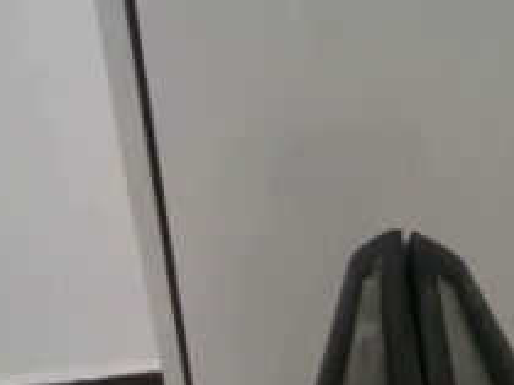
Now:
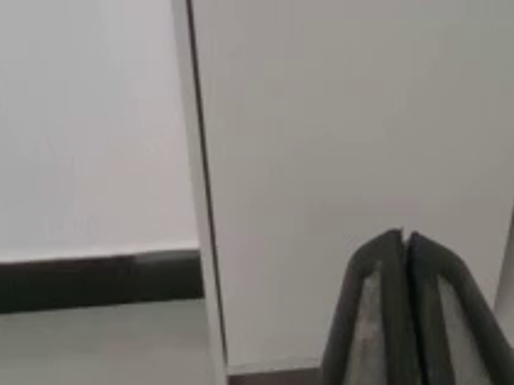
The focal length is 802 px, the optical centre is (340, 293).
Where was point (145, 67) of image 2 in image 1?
[100, 152]
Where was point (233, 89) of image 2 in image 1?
[212, 261]
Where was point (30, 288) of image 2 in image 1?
out of view
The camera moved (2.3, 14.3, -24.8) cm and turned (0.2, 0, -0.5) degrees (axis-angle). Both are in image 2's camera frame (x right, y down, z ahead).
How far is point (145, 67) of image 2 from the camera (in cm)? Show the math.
Match in image 1: (100, 152)
Lens distortion: small
Without the rotation = (100, 152) rotated by (-0.2, 0, 0.5) degrees = (101, 153)
Parallax in y = 153 - 67 = 86 px
Pixels from centre = 153 - 293 = -140 px
Depth = (focal length * move down - pixels from centre * move ahead) / parallax = (802 * 14.3 - (-140) * (-24.8)) / 86 = (11468.6 - 3472) / 86 = 7996.6 / 86 = 93.0 cm
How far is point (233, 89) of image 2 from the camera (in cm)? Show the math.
Match in image 1: (212, 261)
Lens distortion: small
Without the rotation = (212, 261) rotated by (-0.2, 0, 0.5) degrees = (212, 263)
Parallax in y = 263 - 89 = 174 px
Pixels from centre = 263 - 293 = -30 px
Depth = (focal length * move down - pixels from centre * move ahead) / parallax = (802 * 14.3 - (-30) * (-24.8)) / 174 = (11468.6 - 744) / 174 = 10724.6 / 174 = 61.6 cm
